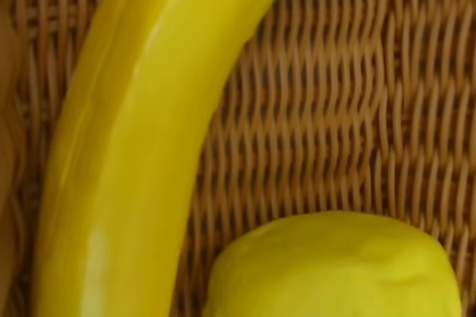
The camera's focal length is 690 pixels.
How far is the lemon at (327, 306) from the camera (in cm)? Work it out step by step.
True size ≈ 7.0 cm
Endpoints: (206, 306), (460, 306)
Size in the image = 460 - 206 = 254 px
Distance from the camera = focal length * true size / size in the image = 690 * 7.0 / 254 = 19.0 cm
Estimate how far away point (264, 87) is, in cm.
21.2
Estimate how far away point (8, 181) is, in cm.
15.4
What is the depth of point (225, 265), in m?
0.192
